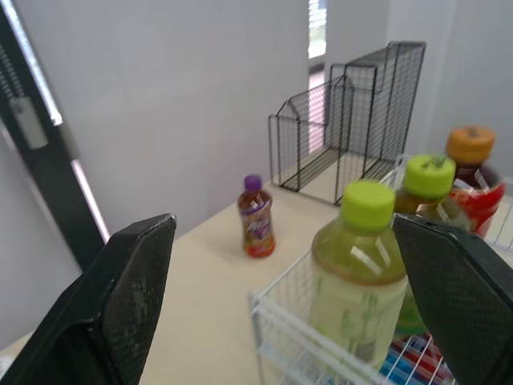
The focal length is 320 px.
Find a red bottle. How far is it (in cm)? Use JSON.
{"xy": [255, 200], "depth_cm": 52.0}
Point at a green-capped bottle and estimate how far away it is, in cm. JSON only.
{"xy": [361, 281], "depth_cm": 18.6}
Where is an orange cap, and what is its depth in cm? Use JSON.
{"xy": [470, 142], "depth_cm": 23.5}
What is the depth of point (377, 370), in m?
0.24
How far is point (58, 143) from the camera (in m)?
0.56
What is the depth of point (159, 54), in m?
0.67
